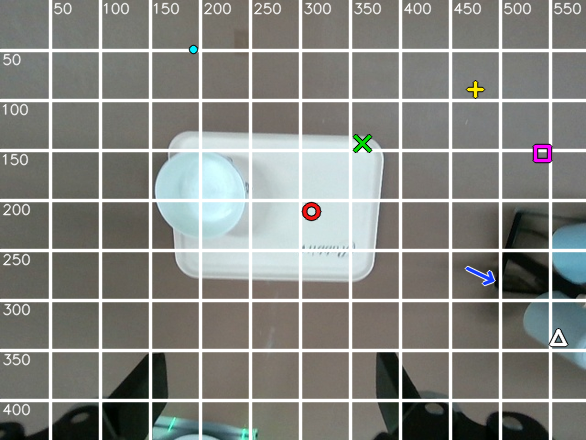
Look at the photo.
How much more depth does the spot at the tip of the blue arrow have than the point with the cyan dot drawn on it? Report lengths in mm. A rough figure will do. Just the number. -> 96
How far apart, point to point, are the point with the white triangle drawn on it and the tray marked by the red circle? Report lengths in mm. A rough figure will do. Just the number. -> 358
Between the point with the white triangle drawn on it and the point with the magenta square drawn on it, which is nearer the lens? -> point with the white triangle drawn on it
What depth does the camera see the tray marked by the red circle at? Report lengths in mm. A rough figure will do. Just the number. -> 533
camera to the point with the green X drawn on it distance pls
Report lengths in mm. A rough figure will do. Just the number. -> 505
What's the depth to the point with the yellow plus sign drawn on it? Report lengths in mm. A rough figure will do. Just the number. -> 488
